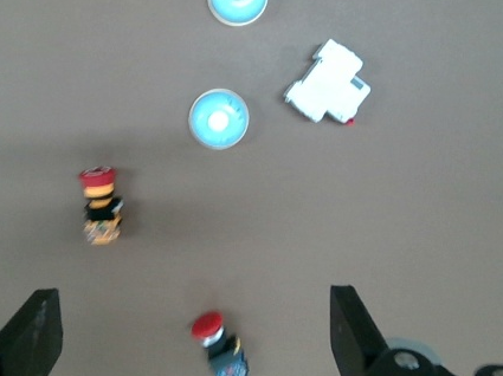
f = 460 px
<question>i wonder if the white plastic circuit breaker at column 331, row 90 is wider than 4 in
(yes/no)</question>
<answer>no</answer>
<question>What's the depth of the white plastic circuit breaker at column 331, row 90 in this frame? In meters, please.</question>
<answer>approximately 0.466 m</answer>
